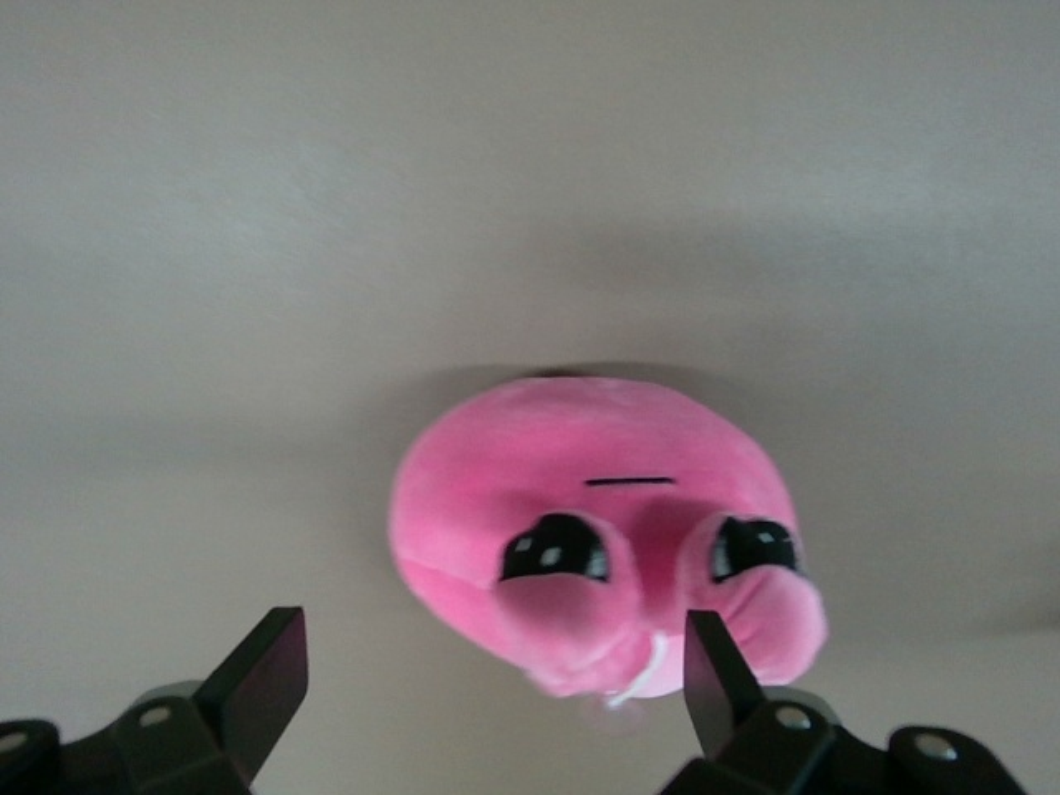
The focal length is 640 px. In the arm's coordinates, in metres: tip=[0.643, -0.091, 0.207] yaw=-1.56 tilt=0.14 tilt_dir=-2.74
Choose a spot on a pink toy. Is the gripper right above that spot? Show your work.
Pink toy: at (568, 512)
Where the gripper would land: (495, 563)
Offset right in the picture ≈ 0.026 m
Offset up in the picture ≈ 0.011 m
Picture right, in the arm's axes = (cos(yaw), sin(yaw)) = (cos(-1.56), sin(-1.56)) = (0.011, -1.000)
Picture up, in the arm's axes = (-sin(yaw), cos(yaw)) = (1.000, 0.011)
Move = offset right × picture right + offset up × picture up = 0.026 × (0.011, -1.000) + 0.011 × (1.000, 0.011) = (0.011, -0.026) m
Target = tip + move = (0.643, -0.091) + (0.011, -0.026) = (0.654, -0.117) m
Distance to move = √(0.011² + (-0.026)²) = 0.028 m
Lined up (within 0.02 m)? 0.028 ≥ 0.02, so no
